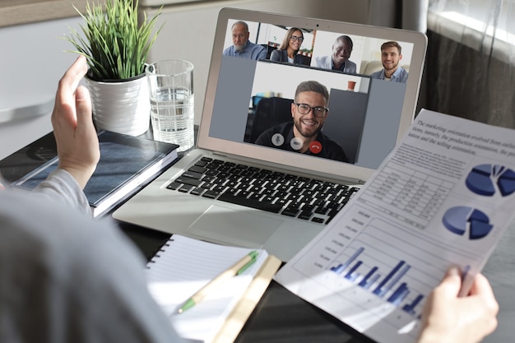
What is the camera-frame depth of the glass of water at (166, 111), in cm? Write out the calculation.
Edge pixels: (177, 59), (179, 152)
Actual size across the line of sight ≈ 21.0 cm
Size in pixels = √((179 - 177)² + (152 - 59)²) = 93 px
Focal length ≈ 610 px
Depth = focal length × actual size / size in pixels = 610 × 21.0 / 93 = 137.7 cm
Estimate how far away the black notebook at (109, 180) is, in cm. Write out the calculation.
Edge pixels: (16, 185), (178, 146)
Actual size across the line of sight ≈ 33.3 cm
Size in pixels = √((178 - 16)² + (185 - 146)²) = 167 px
Depth = focal length × actual size / size in pixels = 610 × 33.3 / 167 = 121.6 cm
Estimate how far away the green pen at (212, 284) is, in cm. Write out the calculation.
Edge pixels: (173, 314), (257, 253)
Actual size across the line of sight ≈ 14.8 cm
Size in pixels = √((257 - 173)² + (314 - 253)²) = 104 px
Depth = focal length × actual size / size in pixels = 610 × 14.8 / 104 = 86.8 cm
